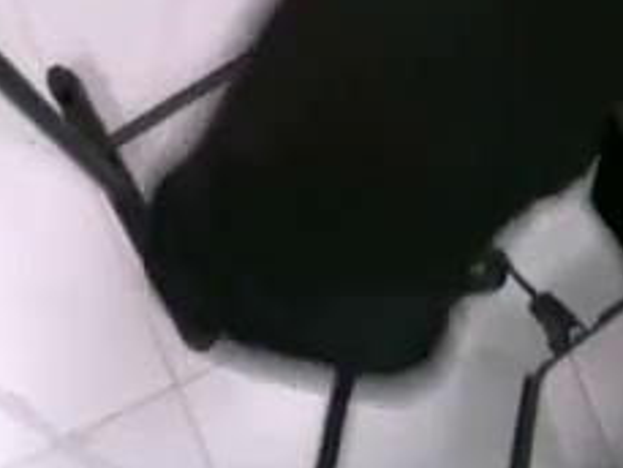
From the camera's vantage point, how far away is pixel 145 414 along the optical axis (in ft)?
3.29

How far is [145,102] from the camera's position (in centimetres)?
110.7

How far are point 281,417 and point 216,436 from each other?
75mm

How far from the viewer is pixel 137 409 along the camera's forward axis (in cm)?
100.6

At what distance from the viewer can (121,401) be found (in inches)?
39.77

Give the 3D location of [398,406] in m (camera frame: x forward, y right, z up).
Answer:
(0.980, 0.089, -0.183)

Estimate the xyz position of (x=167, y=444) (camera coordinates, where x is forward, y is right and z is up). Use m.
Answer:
(0.994, -0.163, -0.235)

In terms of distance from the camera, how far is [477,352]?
99.0cm

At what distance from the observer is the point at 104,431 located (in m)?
1.00

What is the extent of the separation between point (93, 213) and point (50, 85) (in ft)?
0.58

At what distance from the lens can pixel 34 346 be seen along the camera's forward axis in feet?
3.40

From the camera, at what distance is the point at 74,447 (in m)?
1.00

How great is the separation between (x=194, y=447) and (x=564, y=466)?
43.4cm

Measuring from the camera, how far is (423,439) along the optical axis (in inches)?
38.11

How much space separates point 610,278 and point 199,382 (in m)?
0.46

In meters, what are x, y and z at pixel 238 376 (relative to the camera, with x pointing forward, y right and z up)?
(1.004, -0.085, -0.159)
